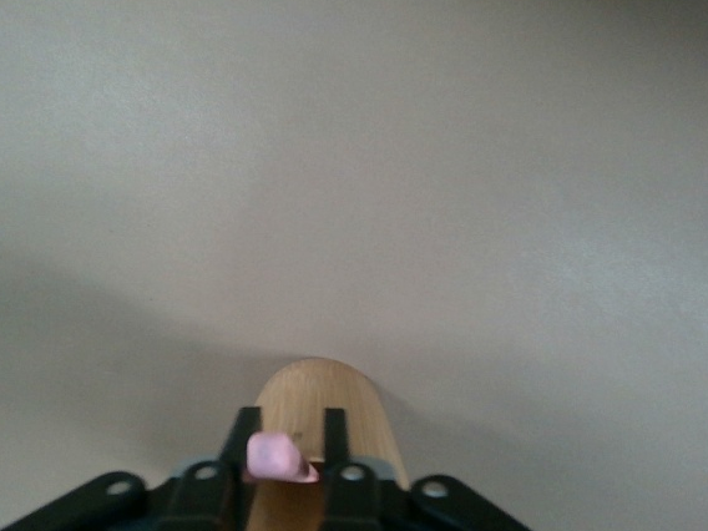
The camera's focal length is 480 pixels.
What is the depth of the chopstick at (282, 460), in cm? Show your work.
Physical size ≈ 1.2 cm
Opposite edges: (281, 481), (284, 434)
Size in the image = sqrt((284 - 281)^2 + (481 - 434)^2) = 47 px
Depth = focal length * physical size / size in the image = 480 * 1.2 / 47 = 12.3 cm
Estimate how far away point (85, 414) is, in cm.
29.5
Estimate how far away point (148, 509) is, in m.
0.112
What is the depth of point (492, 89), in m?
0.278
